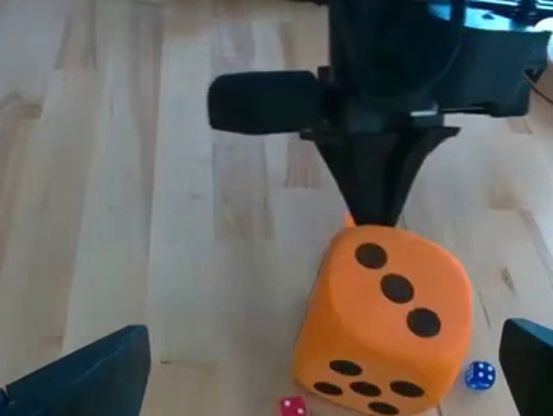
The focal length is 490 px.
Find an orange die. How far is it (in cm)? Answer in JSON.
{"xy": [384, 321], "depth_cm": 23.7}
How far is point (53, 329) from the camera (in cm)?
29.1
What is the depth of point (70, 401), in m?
0.07
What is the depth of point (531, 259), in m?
0.38
